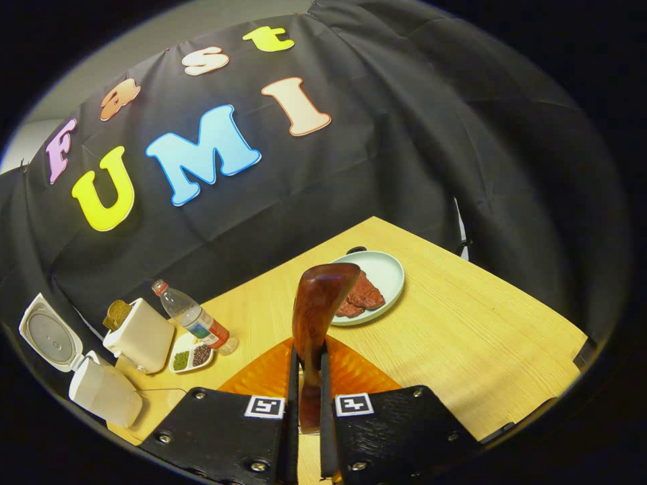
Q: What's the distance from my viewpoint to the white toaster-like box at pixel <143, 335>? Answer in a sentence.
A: I'd say 15.1 in.
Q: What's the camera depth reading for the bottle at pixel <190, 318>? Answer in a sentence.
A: Its depth is about 13.4 in.
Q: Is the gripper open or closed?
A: The gripper is closed around a brown wooden-looking object.
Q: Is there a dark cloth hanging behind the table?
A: Yes, a dark cloth hangs behind the table.
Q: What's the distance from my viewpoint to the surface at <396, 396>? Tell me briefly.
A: Estimated at 2.5 in.
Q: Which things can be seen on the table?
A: A plate of brown food, a bottle, a small divided dish, white containers
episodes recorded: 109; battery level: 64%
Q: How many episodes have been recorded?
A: 109 episodes
